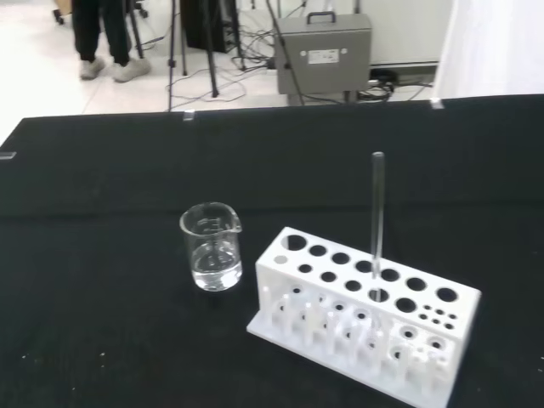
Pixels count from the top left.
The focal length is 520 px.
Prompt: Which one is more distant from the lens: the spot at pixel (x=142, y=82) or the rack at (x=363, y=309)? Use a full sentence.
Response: In this photo, of the spot at pixel (x=142, y=82) and the rack at (x=363, y=309), the more distant one is the spot at pixel (x=142, y=82).

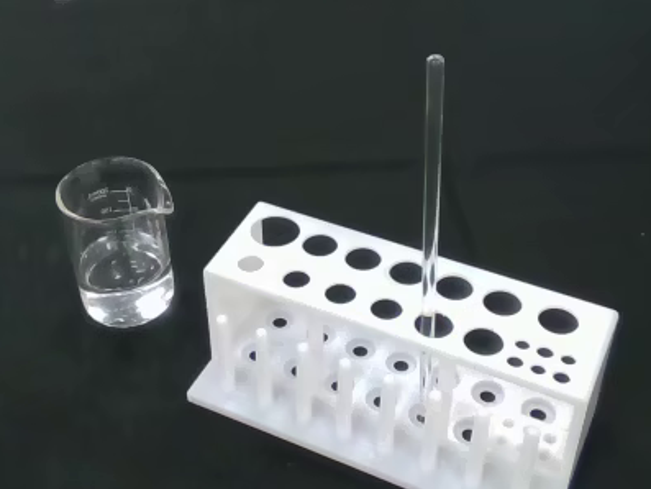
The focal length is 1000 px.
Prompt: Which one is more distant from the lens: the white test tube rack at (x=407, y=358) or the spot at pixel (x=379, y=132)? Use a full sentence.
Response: In this photo, of the white test tube rack at (x=407, y=358) and the spot at pixel (x=379, y=132), the more distant one is the spot at pixel (x=379, y=132).

